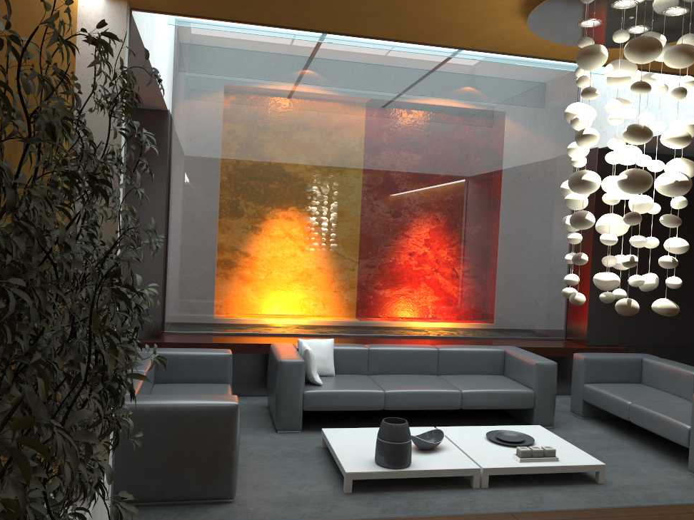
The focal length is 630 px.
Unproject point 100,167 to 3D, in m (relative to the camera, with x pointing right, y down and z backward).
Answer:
(-1.04, -0.39, -2.67)

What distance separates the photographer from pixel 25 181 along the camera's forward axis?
4.88ft

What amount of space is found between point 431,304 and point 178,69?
13.1ft

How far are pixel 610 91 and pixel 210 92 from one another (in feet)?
15.2

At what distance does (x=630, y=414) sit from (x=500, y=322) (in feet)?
7.60

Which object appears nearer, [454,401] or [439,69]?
[454,401]

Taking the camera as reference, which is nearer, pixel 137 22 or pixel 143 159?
pixel 143 159

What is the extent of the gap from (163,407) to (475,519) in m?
2.12

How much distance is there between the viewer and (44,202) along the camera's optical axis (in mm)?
1744

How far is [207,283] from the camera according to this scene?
7.19 m

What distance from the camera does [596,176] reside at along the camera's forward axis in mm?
2975

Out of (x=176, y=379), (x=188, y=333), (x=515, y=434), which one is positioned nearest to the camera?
(x=515, y=434)

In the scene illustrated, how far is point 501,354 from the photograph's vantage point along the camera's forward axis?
6790mm

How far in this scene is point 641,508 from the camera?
14.3 feet

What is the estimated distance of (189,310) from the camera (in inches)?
282

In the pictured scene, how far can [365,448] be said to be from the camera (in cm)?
491

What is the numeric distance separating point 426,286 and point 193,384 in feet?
10.6

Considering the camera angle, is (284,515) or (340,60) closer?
(284,515)

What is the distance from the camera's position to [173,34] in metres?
6.88

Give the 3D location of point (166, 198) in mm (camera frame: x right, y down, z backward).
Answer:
(-1920, -654, -6749)

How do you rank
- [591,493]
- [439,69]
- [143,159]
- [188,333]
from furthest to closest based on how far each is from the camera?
[439,69] > [188,333] > [591,493] > [143,159]

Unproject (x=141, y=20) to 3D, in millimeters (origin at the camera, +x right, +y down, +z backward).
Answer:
(-1330, -1554, -4100)

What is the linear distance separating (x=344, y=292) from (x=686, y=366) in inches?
145
